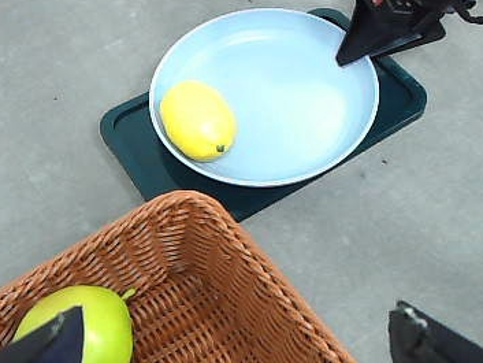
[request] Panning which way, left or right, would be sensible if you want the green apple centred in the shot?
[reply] left
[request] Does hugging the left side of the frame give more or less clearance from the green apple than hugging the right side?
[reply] less
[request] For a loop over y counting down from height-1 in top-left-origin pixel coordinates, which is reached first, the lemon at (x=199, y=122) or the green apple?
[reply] the green apple
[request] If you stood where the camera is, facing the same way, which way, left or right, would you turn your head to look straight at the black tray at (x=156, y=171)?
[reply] left
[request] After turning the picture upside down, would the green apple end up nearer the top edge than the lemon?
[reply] yes
